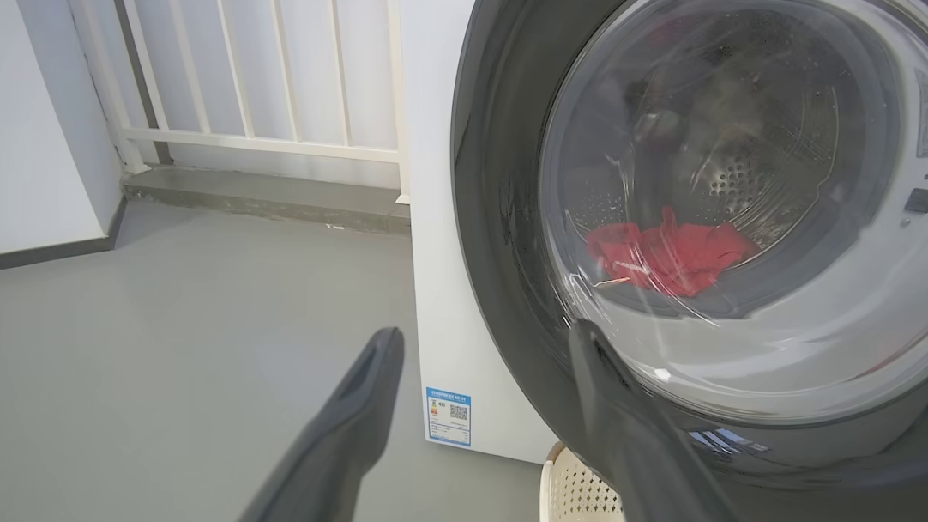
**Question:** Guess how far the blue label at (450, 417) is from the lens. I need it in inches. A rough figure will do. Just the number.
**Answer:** 22

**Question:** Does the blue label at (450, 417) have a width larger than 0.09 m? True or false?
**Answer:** false

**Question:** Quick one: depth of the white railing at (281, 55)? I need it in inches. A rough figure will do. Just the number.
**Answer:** 40

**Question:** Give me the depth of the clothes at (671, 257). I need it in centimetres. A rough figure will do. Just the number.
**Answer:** 45

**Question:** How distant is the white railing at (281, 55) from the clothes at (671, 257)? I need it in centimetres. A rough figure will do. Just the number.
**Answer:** 103

